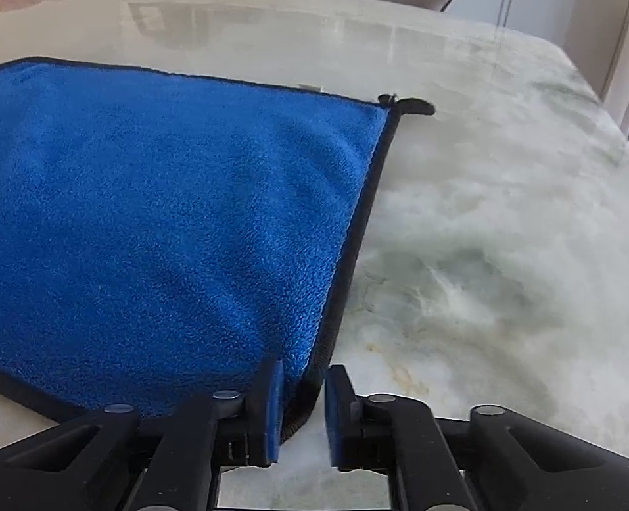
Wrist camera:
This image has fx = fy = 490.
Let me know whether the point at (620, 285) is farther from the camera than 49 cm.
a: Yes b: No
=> b
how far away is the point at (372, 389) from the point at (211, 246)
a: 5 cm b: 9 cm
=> b
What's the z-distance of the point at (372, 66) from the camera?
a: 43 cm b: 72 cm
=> a
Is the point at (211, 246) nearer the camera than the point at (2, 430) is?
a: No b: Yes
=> a
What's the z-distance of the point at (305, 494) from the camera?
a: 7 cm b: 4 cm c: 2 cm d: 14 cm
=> d
